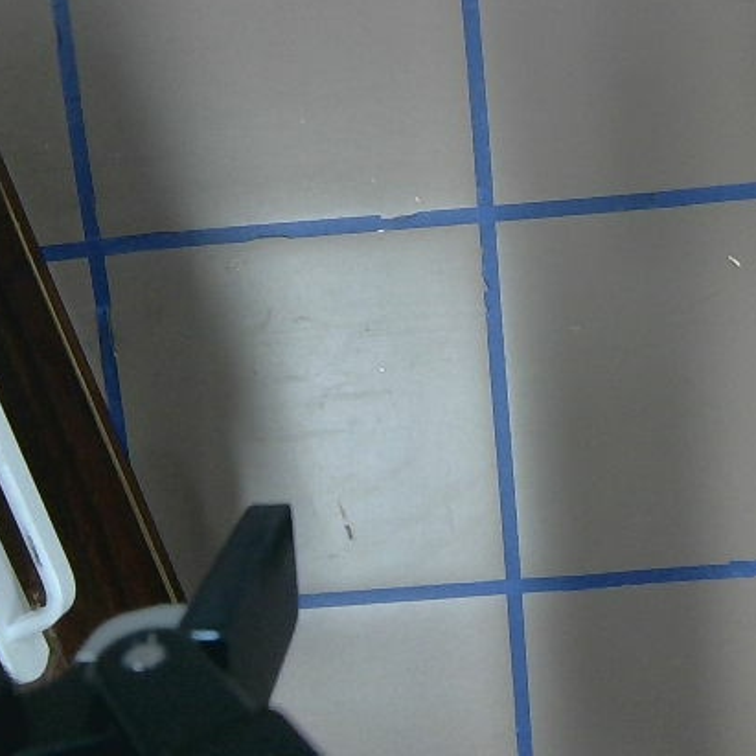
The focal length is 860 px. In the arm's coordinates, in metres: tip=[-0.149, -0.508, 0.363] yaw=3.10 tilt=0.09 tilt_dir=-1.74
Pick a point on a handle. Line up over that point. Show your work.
Handle: pixel (15, 626)
Going straight down, the gripper lands at: (516, 301)
Gap right in the picture ≈ -0.221 m
Gap up in the picture ≈ -0.119 m
Picture right, in the arm's axes = (cos(yaw), sin(yaw)) = (cos(3.10), sin(3.10)) = (-0.999, 0.042)
Picture up, in the arm's axes = (-sin(yaw), cos(yaw)) = (-0.042, -0.999)
Move = gap right × picture right + gap up × picture up = -0.221 × (-0.999, 0.042) + (-0.119) × (-0.042, -0.999) = (0.226, 0.110) m
Goal = tip + move = (-0.149, -0.508) + (0.226, 0.110) = (0.077, -0.398) m
Length of the move = √(0.226² + 0.110²) = 0.251 m
Lined up to begin with (within 0.02 m)? 0.251 ≥ 0.02, so no
